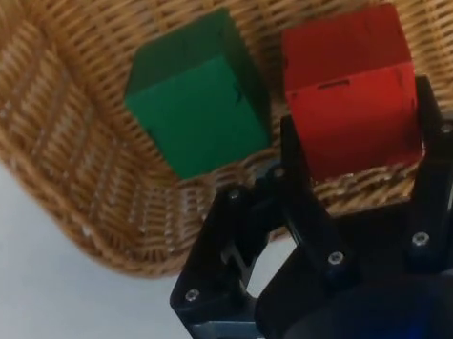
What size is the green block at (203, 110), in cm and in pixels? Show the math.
Real size ≈ 7.0 cm
Endpoints: (166, 35), (229, 163)
Size in pixels = √((229 - 166)² + (163 - 35)²) = 143 px
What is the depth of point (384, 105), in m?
0.20
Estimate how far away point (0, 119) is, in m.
0.26
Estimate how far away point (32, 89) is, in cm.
27.4
